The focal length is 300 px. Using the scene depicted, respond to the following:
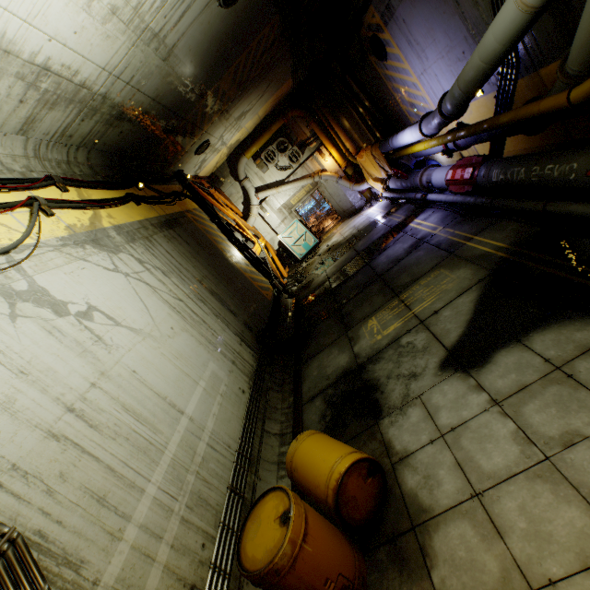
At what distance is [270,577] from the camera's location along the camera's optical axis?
260cm

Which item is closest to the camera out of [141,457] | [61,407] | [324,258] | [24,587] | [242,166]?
[24,587]

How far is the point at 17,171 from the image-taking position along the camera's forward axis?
5090mm

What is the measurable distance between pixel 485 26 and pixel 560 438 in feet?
24.0

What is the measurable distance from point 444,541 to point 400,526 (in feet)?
1.62

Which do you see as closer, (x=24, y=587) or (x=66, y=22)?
(x=24, y=587)

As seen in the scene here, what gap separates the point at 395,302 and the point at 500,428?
372 cm

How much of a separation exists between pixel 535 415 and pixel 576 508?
0.89 meters

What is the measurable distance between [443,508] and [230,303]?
6584 mm

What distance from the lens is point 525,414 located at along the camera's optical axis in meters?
3.20

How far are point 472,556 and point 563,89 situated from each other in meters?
6.26

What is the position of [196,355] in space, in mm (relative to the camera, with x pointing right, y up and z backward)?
(-1894, -1165, -5691)

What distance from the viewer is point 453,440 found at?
3535mm

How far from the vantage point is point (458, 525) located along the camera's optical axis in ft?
9.46

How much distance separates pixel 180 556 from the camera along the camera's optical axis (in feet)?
10.6

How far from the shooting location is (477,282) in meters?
5.35

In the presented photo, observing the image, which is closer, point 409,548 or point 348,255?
point 409,548

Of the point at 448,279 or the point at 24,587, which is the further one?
the point at 448,279

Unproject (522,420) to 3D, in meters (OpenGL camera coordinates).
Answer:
(2.45, -1.36, -3.18)

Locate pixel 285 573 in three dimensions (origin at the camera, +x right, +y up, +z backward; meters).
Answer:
(-0.09, -2.48, -2.62)

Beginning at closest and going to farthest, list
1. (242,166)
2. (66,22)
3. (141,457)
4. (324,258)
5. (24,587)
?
(24,587) → (141,457) → (66,22) → (324,258) → (242,166)

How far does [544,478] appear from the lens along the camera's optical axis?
2.70m

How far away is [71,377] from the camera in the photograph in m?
3.55
